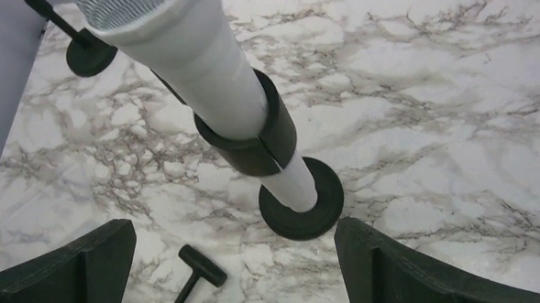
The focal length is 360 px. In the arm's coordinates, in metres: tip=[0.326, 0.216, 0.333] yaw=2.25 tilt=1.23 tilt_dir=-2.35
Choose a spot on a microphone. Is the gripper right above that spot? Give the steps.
Microphone: pixel (156, 8)
Spot straight below the gripper: (329, 279)
Error right in the image ≈ 0.001 m
Error up in the image ≈ 0.053 m
Image right, in the arm's axes = (cos(yaw), sin(yaw)) = (cos(2.25), sin(2.25)) = (-0.628, 0.778)
Image up, in the arm's axes = (-sin(yaw), cos(yaw)) = (-0.778, -0.628)
Move = error right · image right + error up · image up = 0.001 · (-0.628, 0.778) + 0.053 · (-0.778, -0.628) = (-0.042, -0.033) m
New position = tip + move = (0.326, 0.216) + (-0.042, -0.033) = (0.284, 0.183) m
Distance to move = √((-0.042)² + (-0.033)²) = 0.053 m
Lined up (within 0.02 m)? 0.053 ≥ 0.02, so no
